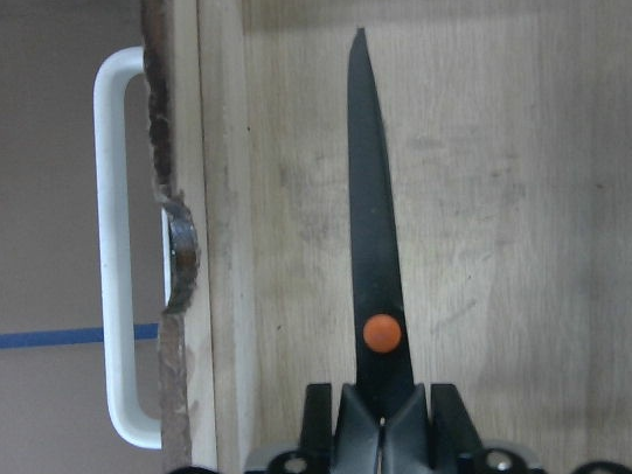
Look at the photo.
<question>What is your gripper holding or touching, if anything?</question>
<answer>A dark, pointed, blade-like object</answer>
<question>Give me the range from the camera to the plywood floor at x=546, y=235. Answer in millimeters. No need to be exact.</question>
<answer>approximately 245 millimetres</answer>
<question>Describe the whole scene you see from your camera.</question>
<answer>A dark, pointed, blade-like object with an orange dot extends from the gripper at the bottom, over a pale wooden surface. On the left is a wooden edge with rough, damaged brown patches and a white handle. Beyond it is a brownish surface crossed by a blue strip.</answer>
<question>depth from camera for the surface at x=617, y=99
Answer in millimeters. No need to be exact.</question>
<answer>approximately 237 millimetres</answer>
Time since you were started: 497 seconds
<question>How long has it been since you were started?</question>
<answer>497 seconds</answer>
<question>Less than 100 millimetres from the camera: is that where the surface at x=622, y=204 is? True or false?</question>
<answer>false</answer>
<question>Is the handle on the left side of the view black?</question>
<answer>No, the handle on the left is white.</answer>
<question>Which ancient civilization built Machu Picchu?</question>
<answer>The Inca</answer>
<question>Which is nearest the camera out of the surface at x=53, y=318 and the surface at x=202, y=22?</question>
<answer>the surface at x=202, y=22</answer>
